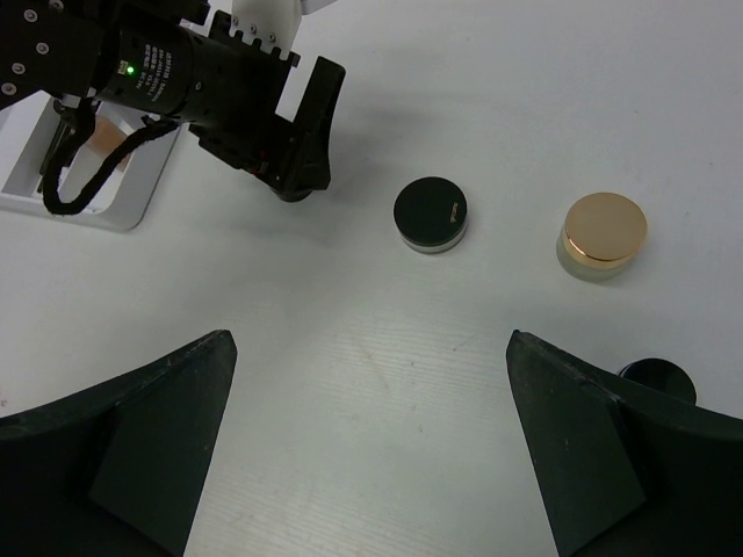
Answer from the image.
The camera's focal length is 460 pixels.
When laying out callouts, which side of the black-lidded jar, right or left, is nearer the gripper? left
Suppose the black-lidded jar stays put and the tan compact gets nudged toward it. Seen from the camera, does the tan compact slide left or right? left
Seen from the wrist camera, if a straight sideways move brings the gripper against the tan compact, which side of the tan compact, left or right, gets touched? left
